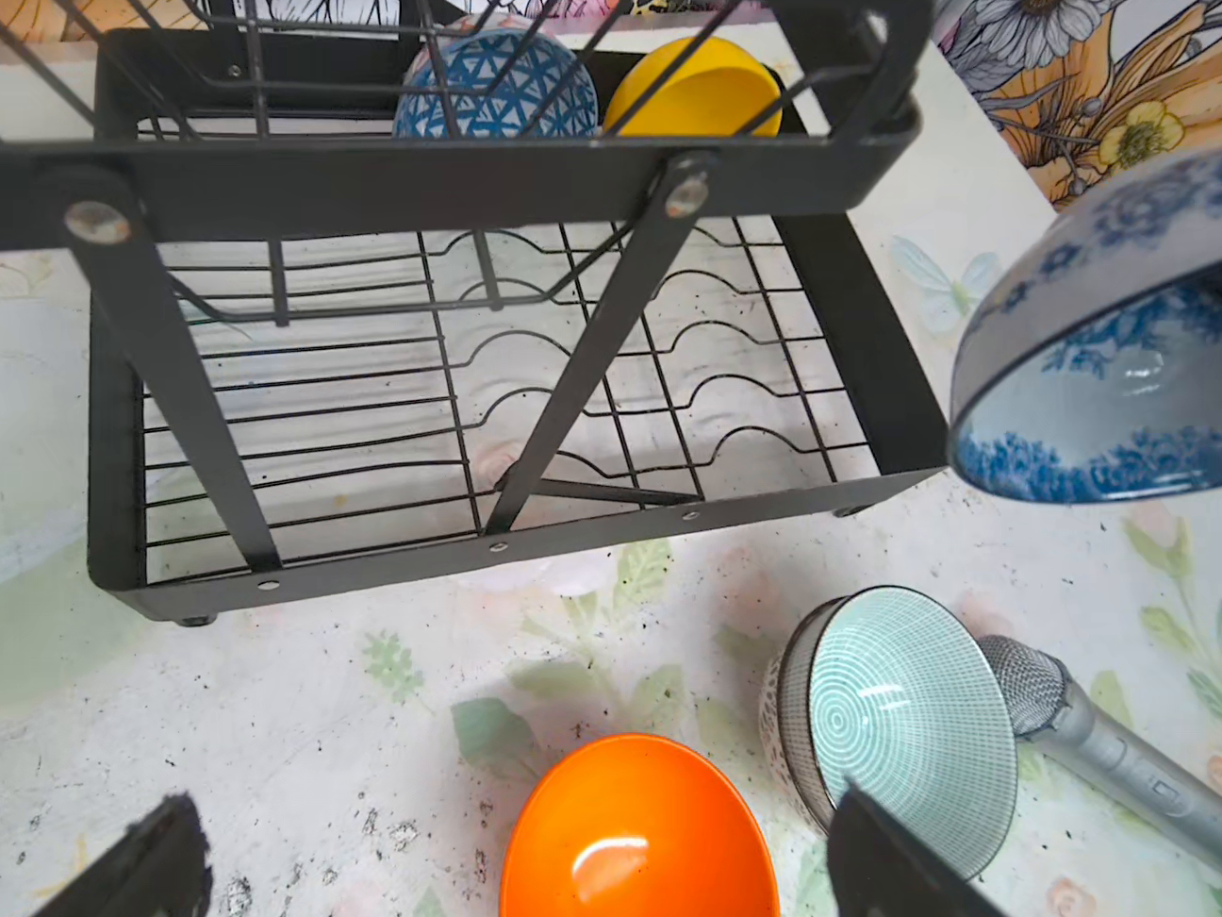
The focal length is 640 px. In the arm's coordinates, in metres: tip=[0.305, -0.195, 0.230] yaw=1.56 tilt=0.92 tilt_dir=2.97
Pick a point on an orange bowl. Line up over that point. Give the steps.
Orange bowl: at (616, 859)
Where the gripper would land: (417, 810)
Offset right in the image ≈ 0.086 m
Offset up in the image ≈ -0.020 m
Image right, in the arm's axes = (cos(yaw), sin(yaw)) = (cos(1.56), sin(1.56)) = (0.011, 1.000)
Image up, in the arm's axes = (-sin(yaw), cos(yaw)) = (-1.000, 0.011)
Move = offset right × image right + offset up × image up = 0.086 × (0.011, 1.000) + (-0.020) × (-1.000, 0.011) = (0.021, 0.086) m
Target = tip + move = (0.305, -0.195) + (0.021, 0.086) = (0.326, -0.109) m
Length of the move = √(0.021² + 0.086²) = 0.089 m
Lined up before the move (within 0.02 m)? 0.089 ≥ 0.02, so no
